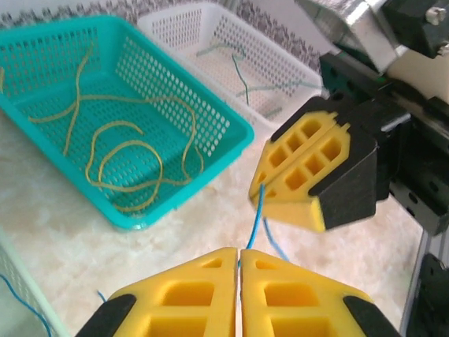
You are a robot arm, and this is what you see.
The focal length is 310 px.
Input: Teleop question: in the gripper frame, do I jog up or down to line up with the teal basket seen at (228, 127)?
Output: It's down.
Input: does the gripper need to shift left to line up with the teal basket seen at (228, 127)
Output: Yes.
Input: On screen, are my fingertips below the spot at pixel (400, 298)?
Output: No.
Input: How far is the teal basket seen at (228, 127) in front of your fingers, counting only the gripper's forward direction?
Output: Looks like 0.401 metres.
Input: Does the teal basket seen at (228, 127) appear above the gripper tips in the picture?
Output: Yes.
